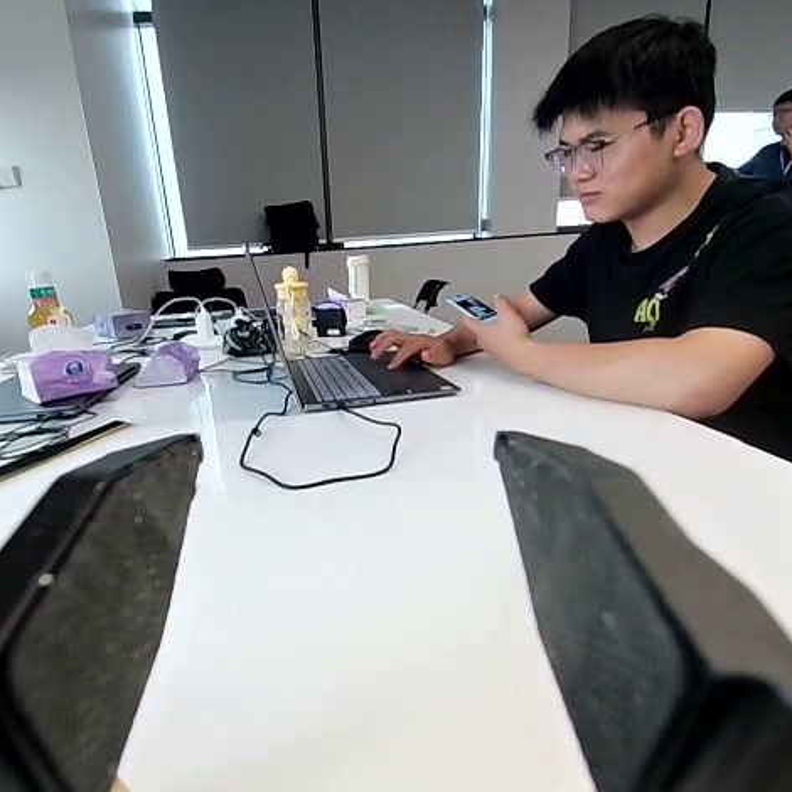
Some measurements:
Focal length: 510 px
Operator: right or left: where does the laptop at <329, 379> have to go to get to the bottle at <48, 312>?
Robot: left
Operator: The laptop at <329, 379> doesn't move. Which way, right or left, does the tissue box at <59, 374> need to travel in the image to reach it?
Robot: right
Operator: Does the tissue box at <59, 374> come in narrower than 16 centimetres?
Robot: yes
